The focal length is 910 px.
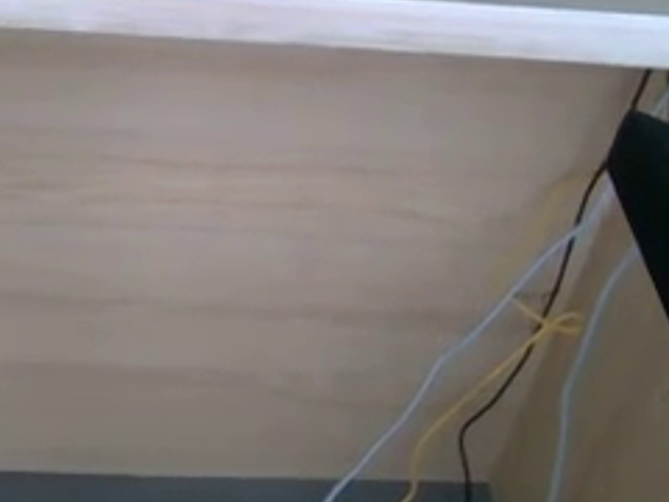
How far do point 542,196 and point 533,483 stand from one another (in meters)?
0.378

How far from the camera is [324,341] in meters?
1.102

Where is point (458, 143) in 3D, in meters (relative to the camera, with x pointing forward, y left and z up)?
(0.920, -0.120, 0.106)

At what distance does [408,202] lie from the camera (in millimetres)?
965

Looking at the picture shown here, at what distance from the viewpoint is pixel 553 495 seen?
43.54 inches

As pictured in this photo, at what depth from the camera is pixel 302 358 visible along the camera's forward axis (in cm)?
111.8

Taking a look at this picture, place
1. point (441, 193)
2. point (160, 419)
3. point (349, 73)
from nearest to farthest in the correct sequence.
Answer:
point (349, 73) < point (441, 193) < point (160, 419)

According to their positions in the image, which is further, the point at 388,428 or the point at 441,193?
the point at 388,428

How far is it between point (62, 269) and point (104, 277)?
0.047m

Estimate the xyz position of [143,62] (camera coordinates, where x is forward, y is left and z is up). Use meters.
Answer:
(0.808, 0.173, 0.170)

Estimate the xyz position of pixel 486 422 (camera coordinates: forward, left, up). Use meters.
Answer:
(1.195, -0.184, -0.212)

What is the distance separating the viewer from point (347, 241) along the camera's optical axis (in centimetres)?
99.3

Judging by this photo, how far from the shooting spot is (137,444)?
1.208m

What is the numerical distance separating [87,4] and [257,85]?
1.917ft

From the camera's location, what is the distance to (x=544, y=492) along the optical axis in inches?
44.46

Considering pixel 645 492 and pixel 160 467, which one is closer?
pixel 645 492

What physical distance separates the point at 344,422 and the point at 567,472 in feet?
0.918

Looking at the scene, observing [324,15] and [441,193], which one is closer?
[324,15]

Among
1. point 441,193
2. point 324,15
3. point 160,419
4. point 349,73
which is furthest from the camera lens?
point 160,419

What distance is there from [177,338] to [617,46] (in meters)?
0.837

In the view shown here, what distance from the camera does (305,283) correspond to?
3.379 ft

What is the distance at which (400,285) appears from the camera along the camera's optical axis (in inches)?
41.36

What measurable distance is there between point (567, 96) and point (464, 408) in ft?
1.471
